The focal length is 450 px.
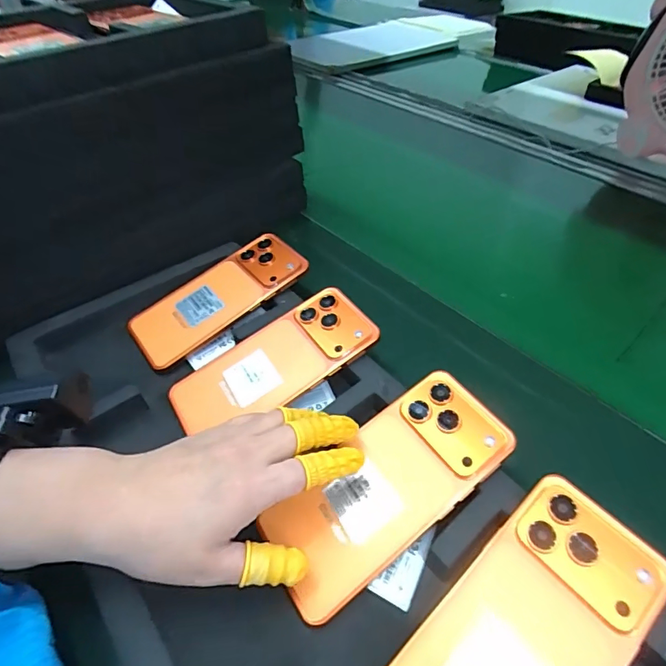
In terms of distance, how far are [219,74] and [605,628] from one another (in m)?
0.500

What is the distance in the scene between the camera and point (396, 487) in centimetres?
29.3

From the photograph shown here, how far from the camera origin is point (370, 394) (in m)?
0.344

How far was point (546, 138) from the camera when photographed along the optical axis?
72.8 cm

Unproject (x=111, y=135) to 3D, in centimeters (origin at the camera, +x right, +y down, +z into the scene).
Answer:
(-19.1, -17.3, 38.8)

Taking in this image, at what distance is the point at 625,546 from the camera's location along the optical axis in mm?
242

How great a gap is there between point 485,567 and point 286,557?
109 millimetres

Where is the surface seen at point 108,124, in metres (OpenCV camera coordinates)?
(-0.191, -0.180, 0.383)

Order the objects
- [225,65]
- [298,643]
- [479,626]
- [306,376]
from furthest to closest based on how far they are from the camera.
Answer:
[225,65], [306,376], [298,643], [479,626]

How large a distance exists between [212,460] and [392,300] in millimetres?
261

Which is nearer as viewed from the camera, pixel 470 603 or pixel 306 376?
pixel 470 603

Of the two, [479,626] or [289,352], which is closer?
[479,626]

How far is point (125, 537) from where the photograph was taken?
0.747 feet

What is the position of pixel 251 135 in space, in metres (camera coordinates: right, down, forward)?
(-0.085, -0.211, 0.463)

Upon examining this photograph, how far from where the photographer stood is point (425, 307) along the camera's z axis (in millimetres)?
442

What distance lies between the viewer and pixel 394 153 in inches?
32.17

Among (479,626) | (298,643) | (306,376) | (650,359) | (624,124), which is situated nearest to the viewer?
(479,626)

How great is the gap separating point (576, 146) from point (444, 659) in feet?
2.470

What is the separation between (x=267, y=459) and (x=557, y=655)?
0.569 feet

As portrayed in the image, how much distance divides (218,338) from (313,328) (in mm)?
93

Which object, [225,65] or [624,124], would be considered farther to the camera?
[624,124]

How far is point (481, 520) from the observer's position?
27.3cm

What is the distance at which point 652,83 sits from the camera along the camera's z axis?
620 mm
